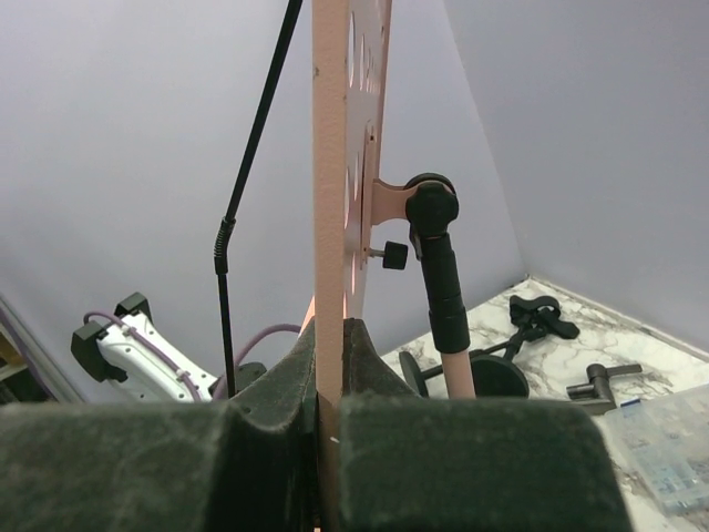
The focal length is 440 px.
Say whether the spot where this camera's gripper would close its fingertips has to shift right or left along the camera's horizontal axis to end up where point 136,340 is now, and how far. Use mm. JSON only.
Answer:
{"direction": "left", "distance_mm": 270}

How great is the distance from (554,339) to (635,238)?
234mm

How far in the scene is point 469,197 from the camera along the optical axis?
101.0 centimetres

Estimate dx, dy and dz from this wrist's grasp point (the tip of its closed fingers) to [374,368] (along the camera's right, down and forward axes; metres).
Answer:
(0.010, 0.002, -0.053)

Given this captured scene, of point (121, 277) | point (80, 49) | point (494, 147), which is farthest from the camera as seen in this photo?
point (494, 147)

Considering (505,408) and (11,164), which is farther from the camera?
(11,164)

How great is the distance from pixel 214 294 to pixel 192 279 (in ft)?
0.176

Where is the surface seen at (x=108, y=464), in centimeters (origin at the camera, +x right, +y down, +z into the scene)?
(-1.8, 1.4, 3.1)

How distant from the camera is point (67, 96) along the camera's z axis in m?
0.740

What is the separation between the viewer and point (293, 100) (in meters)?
0.842

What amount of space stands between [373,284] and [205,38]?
59.3 centimetres

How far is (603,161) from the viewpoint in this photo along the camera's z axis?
2.316ft

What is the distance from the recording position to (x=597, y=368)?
69.6 cm

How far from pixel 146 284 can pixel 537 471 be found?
0.938 metres

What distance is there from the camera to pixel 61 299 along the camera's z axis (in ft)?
2.711

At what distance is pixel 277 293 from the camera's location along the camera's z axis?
95.0 centimetres

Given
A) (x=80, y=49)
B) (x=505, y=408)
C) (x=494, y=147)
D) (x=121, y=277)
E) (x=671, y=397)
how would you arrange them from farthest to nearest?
(x=494, y=147)
(x=121, y=277)
(x=80, y=49)
(x=671, y=397)
(x=505, y=408)

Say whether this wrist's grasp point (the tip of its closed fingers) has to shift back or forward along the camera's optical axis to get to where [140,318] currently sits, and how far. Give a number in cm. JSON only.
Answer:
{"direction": "forward", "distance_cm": 40.6}

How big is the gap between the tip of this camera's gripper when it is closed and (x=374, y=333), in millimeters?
899

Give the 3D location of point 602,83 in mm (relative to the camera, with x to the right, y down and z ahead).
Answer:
(365, -277, 641)

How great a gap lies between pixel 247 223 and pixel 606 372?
2.312 feet

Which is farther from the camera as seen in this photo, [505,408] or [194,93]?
[194,93]

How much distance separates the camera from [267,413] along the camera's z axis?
0.070 m

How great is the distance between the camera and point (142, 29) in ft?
2.436

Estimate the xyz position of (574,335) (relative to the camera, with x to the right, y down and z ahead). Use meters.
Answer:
(0.408, 0.125, 0.813)

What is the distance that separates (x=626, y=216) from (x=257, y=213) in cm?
67.5
